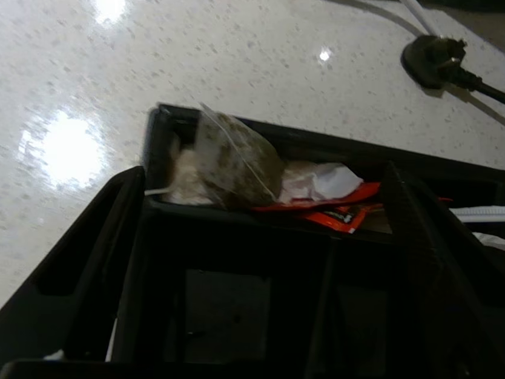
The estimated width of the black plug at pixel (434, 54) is 0.04 metres.
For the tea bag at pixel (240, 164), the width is 0.03 metres.
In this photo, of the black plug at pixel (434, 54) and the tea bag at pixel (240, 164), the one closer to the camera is the tea bag.
